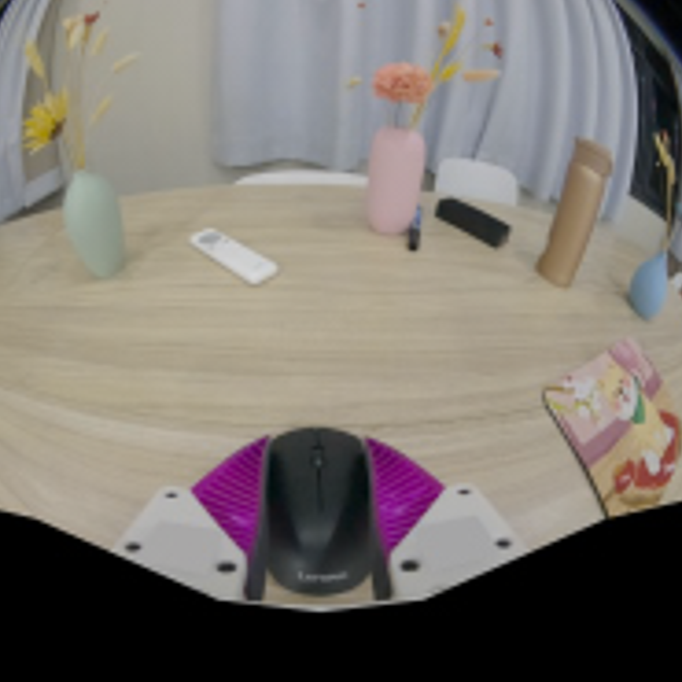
- Give me the depth of the point at x=130, y=455. Report lengths in cm. Tell me briefly.
- 17.7 cm from the camera.
- Work out how far the point at x=525, y=90 is from the camera's viewpoint. Report lengths in cm. Tell me briefly.
- It's 66.6 cm away.
- Estimate the distance from the camera to the point at x=492, y=101. Report lengths in cm. Tell me briefly.
- Somewhere near 73.0 cm.
- Is it the point at x=326, y=46 or the point at x=215, y=282 that's closer to the camera? Tell me briefly.
- The point at x=215, y=282, it seems.
- what is distance of the point at x=208, y=119 to the camera
Report lengths in cm. Tell me briefly.
- Looks like 74.1 cm.
